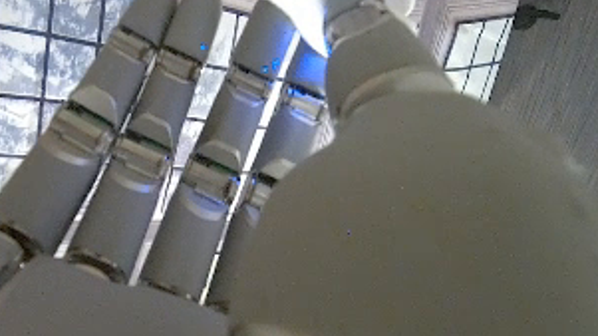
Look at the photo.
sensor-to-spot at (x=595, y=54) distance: 1779 mm
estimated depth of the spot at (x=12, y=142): 438 mm
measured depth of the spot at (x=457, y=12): 880 mm
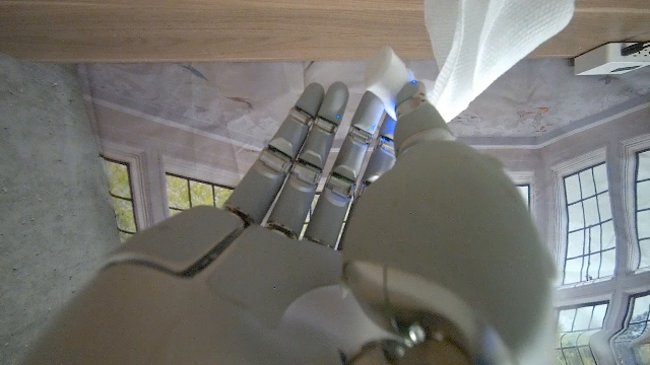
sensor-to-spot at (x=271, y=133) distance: 528 mm
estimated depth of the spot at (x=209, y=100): 513 mm
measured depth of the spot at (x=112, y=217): 631 mm
